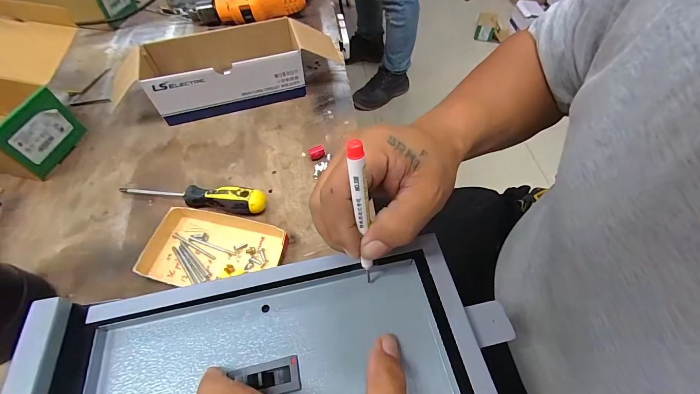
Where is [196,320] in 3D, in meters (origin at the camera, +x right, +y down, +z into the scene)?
(-0.121, 0.098, 0.252)

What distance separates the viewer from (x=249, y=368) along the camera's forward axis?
23.3cm

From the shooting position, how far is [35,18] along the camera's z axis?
450 millimetres

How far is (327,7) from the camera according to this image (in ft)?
2.24

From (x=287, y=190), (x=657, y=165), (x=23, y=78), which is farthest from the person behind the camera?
(x=23, y=78)

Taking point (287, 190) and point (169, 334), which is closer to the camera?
point (169, 334)

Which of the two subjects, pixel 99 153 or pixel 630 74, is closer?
pixel 630 74

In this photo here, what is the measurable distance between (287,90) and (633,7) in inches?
16.22

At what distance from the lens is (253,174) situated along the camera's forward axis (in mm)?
438

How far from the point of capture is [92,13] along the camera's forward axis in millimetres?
624

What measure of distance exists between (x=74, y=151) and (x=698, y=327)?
2.169 ft

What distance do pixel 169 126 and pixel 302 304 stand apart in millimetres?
385

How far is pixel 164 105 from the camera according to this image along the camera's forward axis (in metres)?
0.46

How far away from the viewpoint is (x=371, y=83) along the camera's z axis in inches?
55.85

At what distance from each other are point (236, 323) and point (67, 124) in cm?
41.8

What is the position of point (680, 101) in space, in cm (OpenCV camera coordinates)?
(17.7, -5.1, 17.1)

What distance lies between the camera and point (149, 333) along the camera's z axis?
0.816ft

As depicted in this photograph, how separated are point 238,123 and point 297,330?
1.164 feet

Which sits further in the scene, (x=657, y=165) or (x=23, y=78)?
(x=23, y=78)

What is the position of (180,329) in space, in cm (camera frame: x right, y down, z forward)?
(-13.2, 10.4, 25.0)

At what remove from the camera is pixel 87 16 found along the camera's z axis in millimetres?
632

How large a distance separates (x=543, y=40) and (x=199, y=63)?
0.48 meters

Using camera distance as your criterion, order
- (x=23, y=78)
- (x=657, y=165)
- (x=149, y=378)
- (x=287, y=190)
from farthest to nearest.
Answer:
(x=23, y=78) > (x=287, y=190) > (x=149, y=378) > (x=657, y=165)
